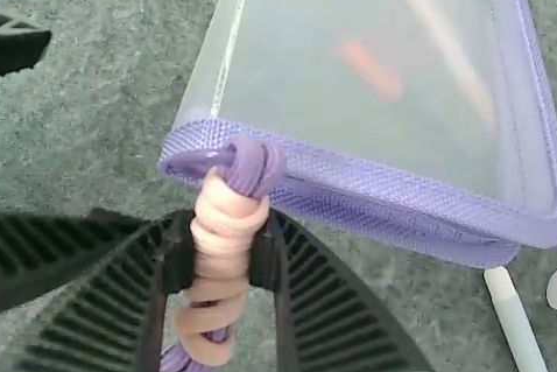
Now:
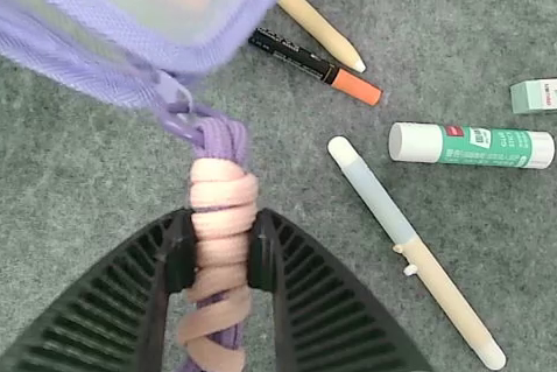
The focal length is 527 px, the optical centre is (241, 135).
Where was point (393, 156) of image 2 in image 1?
[551, 302]
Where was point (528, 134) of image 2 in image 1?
out of view
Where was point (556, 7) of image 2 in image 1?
out of view
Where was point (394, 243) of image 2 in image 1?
out of view
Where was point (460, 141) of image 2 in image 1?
out of view
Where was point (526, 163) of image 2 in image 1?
out of view
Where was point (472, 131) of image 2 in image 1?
out of view
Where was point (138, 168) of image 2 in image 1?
hidden
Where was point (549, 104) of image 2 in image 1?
out of view
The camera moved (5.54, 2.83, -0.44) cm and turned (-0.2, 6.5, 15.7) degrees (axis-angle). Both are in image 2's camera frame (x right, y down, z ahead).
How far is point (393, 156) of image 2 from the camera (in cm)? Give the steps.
In image 1: (551, 302)
Lens distortion: small
Corrected for the turn = (551, 302) rotated by (0.2, -6.5, -15.7) degrees = (506, 213)
Parallax in x = 506 - 393 = 113 px
Pixels from centre = 506 - 241 = 265 px
Depth = (focal length * move right - pixels from centre * move ahead) / parallax = (527 * 5.54 - 265 * (-0.44)) / 113 = (2919.58 - (-116.6)) / 113 = 3036.18 / 113 = 26.9 cm
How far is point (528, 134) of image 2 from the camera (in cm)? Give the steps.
In image 1: out of view, so can't triangulate
Depth by eye ≈ 26.2 cm
